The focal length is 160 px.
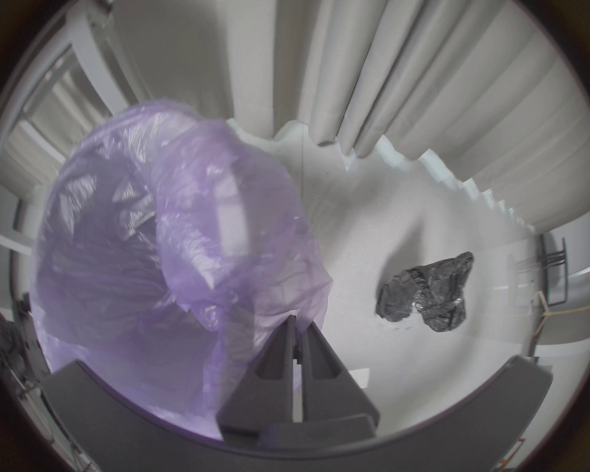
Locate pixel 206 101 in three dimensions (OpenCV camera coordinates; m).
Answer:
(-0.194, -0.297, 0.254)

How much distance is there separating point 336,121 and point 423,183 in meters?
0.325

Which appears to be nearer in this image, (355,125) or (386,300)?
(386,300)

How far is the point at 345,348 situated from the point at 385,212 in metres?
0.299

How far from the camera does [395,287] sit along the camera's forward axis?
0.696ft

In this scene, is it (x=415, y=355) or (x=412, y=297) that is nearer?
(x=412, y=297)

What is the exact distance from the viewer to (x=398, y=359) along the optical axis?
0.248 m

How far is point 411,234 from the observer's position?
32.5 cm

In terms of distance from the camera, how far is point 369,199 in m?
0.336

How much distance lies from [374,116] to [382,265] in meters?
0.291

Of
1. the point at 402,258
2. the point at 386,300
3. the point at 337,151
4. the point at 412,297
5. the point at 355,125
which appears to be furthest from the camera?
the point at 337,151

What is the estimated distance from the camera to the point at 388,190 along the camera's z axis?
1.147ft

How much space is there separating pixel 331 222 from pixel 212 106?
14.89 inches

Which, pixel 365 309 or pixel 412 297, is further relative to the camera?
pixel 365 309

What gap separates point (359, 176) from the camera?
1.146 ft

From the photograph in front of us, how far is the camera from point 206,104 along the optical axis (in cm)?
26.2

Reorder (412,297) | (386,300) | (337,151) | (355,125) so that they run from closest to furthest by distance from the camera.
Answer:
(412,297) → (386,300) → (355,125) → (337,151)

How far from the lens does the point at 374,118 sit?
0.235m

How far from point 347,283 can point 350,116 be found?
0.313 m

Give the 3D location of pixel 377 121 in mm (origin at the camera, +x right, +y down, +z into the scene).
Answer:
(156, -216, 238)

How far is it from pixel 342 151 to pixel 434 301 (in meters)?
0.332

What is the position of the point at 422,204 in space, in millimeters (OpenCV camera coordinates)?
(346, -86, 353)

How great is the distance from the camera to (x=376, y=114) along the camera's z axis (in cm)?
22.5
